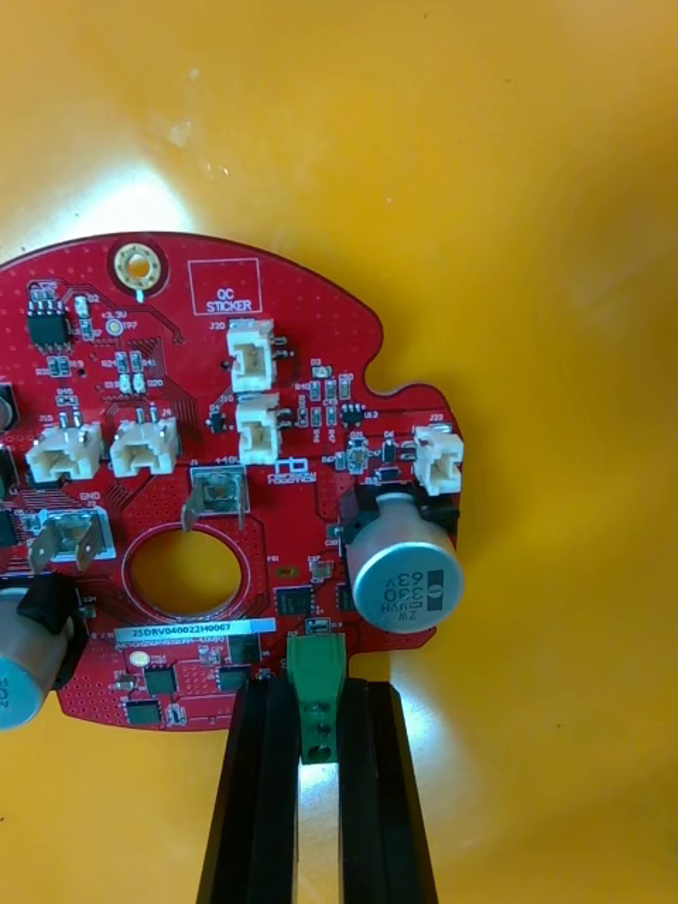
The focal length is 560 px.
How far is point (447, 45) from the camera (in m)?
0.078
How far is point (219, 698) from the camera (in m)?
0.102
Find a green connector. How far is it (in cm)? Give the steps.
Pixel: (315, 651)
Opposite edges: (316, 633), (316, 763)
Apparent size = 763 - 633 = 130 px
Physical size ≈ 2.3 cm
Depth = focal length × physical size / apparent size = 560 × 2.3 / 130 = 9.9 cm
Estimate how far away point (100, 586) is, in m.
0.092
